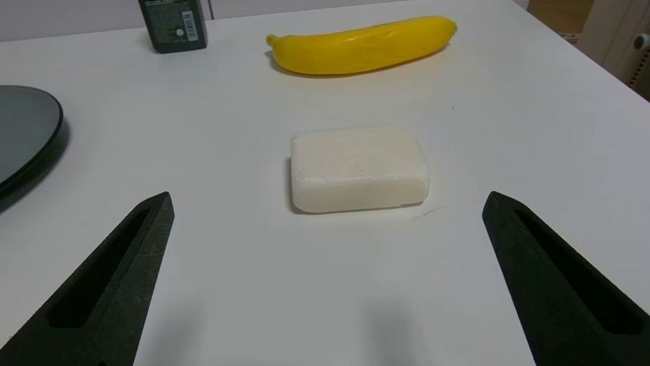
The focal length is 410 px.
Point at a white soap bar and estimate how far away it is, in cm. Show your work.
Position in the image: (359, 167)
Edges: (291, 174), (426, 164)
Span in pixels = √((426 − 291)² + (174 − 164)²) = 135 px
Actual span ≈ 9.0 cm
Depth = focal length × actual span / span in pixels = 410 × 9.0 / 135 = 27.3 cm
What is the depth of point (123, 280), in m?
0.10
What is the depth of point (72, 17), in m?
0.58
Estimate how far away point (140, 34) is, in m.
0.57
